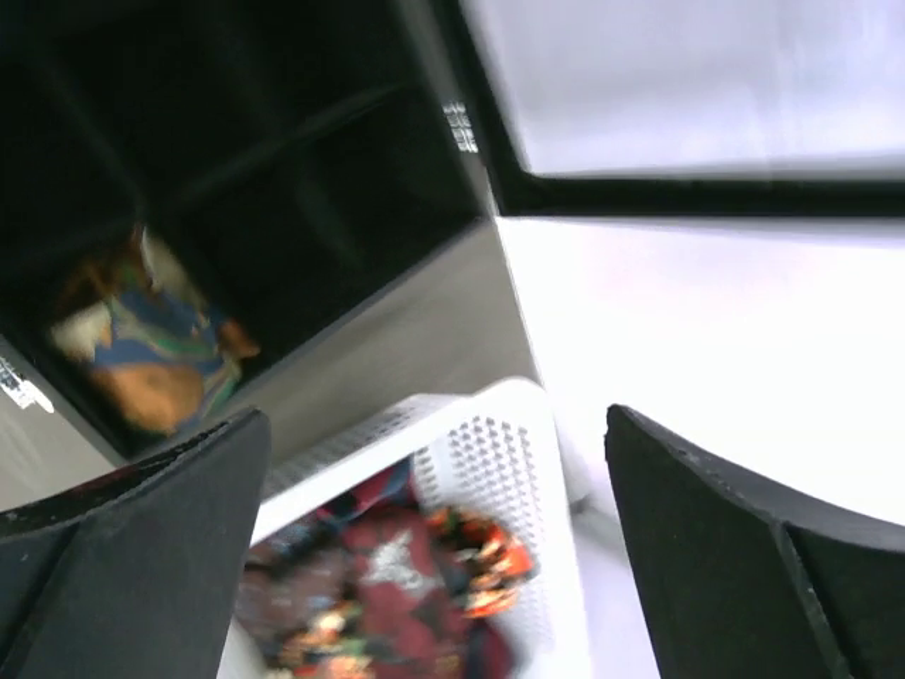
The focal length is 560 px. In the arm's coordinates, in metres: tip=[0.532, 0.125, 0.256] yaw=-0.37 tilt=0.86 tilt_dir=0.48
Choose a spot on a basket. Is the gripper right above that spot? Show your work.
Basket: pixel (485, 449)
Where the gripper would land: (235, 310)
Gap right in the image ≈ 0.177 m
Gap up in the image ≈ -0.129 m
Image right, in the arm's axes = (cos(yaw), sin(yaw)) = (cos(-0.37), sin(-0.37)) = (0.932, -0.362)
Image up, in the arm's axes = (-sin(yaw), cos(yaw)) = (0.362, 0.932)
Move = gap right × image right + gap up × image up = 0.177 × (0.932, -0.362) + (-0.129) × (0.362, 0.932) = (0.118, -0.184) m
New position = tip + move = (0.532, 0.125) + (0.118, -0.184) = (0.650, -0.059) m
Distance to move = √(0.118² + (-0.184)²) = 0.219 m
Lined up (within 0.02 m)? 0.219 ≥ 0.02, so no
